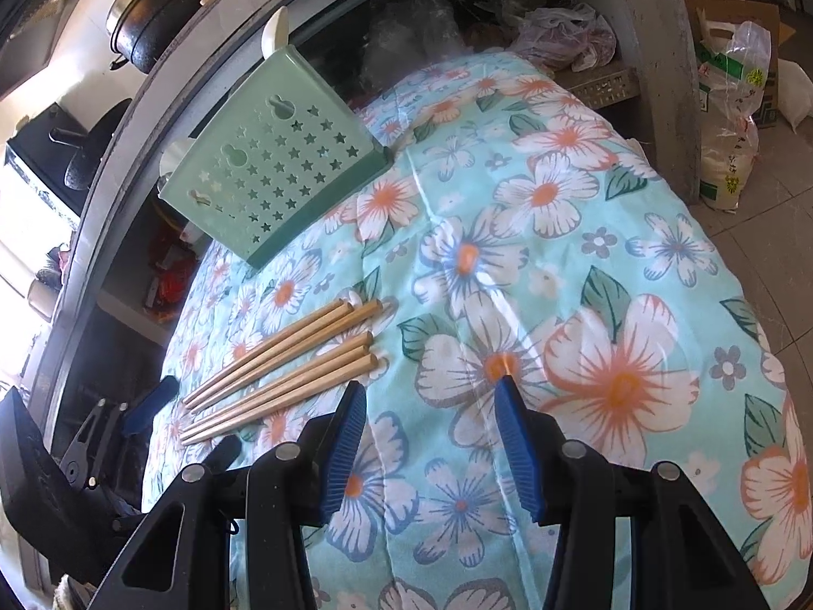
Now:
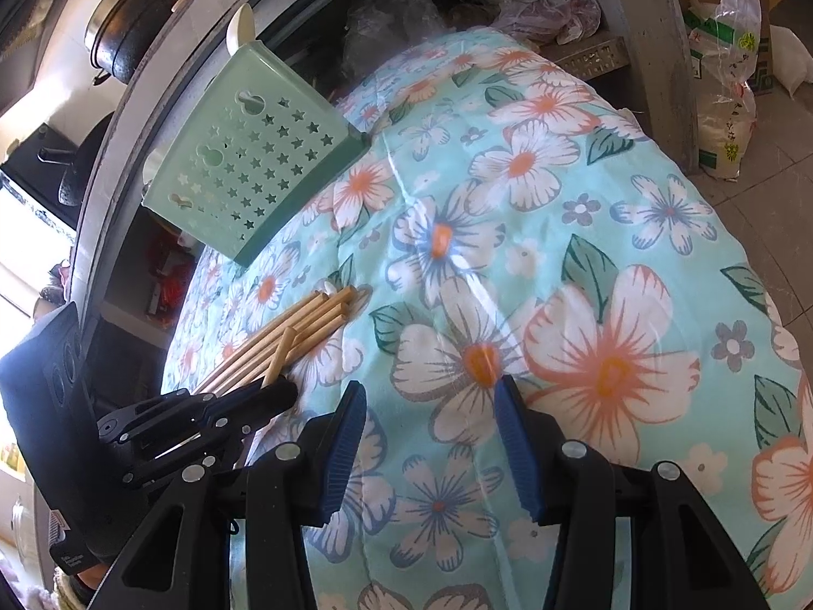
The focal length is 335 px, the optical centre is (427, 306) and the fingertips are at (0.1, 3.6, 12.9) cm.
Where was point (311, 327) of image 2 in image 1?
[334, 334]
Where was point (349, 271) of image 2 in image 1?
[375, 282]
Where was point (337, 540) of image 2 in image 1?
[359, 539]
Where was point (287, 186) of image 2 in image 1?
[308, 193]
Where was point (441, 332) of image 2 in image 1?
[464, 342]
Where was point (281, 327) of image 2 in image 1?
[302, 332]
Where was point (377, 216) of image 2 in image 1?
[403, 231]
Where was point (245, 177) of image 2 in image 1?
[267, 180]
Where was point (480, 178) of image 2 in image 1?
[504, 203]
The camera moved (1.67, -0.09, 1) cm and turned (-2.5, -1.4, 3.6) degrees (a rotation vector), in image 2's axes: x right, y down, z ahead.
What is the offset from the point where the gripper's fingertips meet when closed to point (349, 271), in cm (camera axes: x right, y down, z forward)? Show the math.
Same point in image 1: (375, 282)
Lens distortion: small
With the camera's turn undone = (375, 282) rotated by (2.5, 1.4, -3.6) degrees = (381, 270)
Disparity in x = 381 - 349 = 32 px
Pixels from centre = 381 - 427 = -46 px
Depth = (focal length * move right - pixels from centre * move ahead) / disparity = (335 * 1.67 - (-46) * 1) / 32 = (559.45 - (-46)) / 32 = 605.45 / 32 = 18.9 cm
Right of the camera = (x - centre x) * depth / focal length = (349 - 427) * 18.9 / 335 = -4.4 cm
Down from the camera = (y - centre y) * depth / focal length = (271 - 306) * 18.9 / 335 = -2.0 cm
From the fingertips = (right, down, depth) - fingertips = (-4.4, -2.0, 18.9) - (0.1, 3.6, 12.9) = (-4.5, -5.6, 6.0) cm
Between the fingers? no
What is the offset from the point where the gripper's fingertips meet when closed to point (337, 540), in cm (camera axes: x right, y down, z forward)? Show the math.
Same point in image 1: (359, 539)
Lens distortion: too large to triangulate
Estimated depth ~ 11.2 cm
Right of the camera ~ -3.8 cm
Down from the camera ~ 9.9 cm
From the fingertips = (right, down, depth) - fingertips = (-3.8, 9.9, 11.2) - (0.1, 3.6, 12.9) = (-3.9, 6.3, -1.7) cm
Between the fingers? no
